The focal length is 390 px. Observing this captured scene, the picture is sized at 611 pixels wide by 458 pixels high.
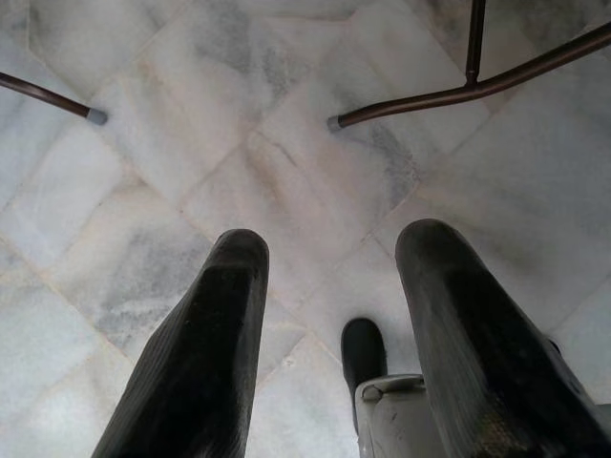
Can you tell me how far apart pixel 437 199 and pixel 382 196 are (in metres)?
0.095

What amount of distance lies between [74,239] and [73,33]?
16.00 inches

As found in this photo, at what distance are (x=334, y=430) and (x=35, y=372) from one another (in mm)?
532

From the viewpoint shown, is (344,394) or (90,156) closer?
(344,394)

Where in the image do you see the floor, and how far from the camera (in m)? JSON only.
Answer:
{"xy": [285, 172], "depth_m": 0.691}

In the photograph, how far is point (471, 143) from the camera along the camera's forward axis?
0.677 metres

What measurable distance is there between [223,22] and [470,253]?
771mm

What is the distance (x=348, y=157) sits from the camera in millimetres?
687

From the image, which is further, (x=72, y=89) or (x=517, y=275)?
(x=72, y=89)

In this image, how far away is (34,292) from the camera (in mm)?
696

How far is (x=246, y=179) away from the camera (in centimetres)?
69.3

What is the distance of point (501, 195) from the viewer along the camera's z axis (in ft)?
2.184

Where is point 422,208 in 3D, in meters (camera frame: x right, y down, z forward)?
(0.195, -0.038, 0.670)

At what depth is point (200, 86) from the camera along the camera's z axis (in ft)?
2.350

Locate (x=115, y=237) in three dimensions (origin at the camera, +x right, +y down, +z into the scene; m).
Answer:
(-0.350, 0.011, 0.696)

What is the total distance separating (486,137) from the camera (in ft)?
2.221

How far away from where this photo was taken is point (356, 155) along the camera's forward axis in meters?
0.687
